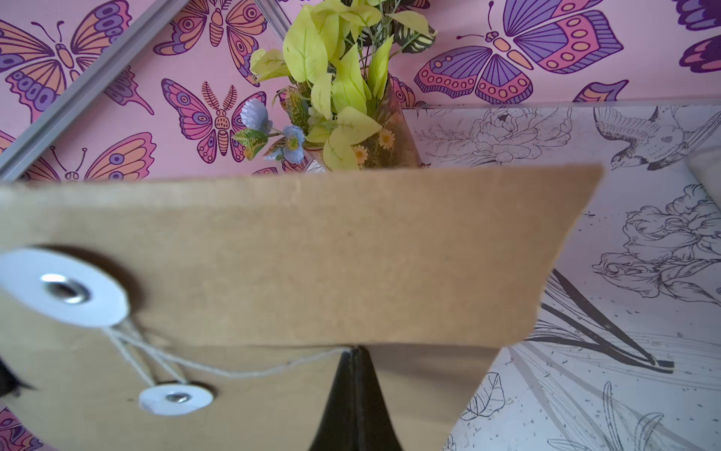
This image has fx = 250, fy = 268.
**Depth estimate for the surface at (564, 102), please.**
~0.388 metres

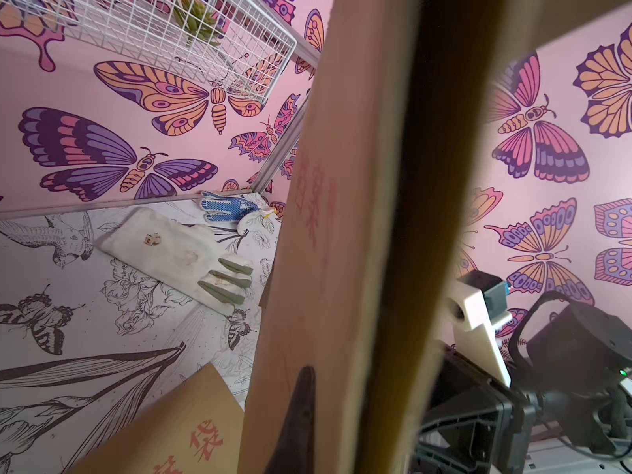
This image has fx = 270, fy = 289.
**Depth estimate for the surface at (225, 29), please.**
~0.443 metres

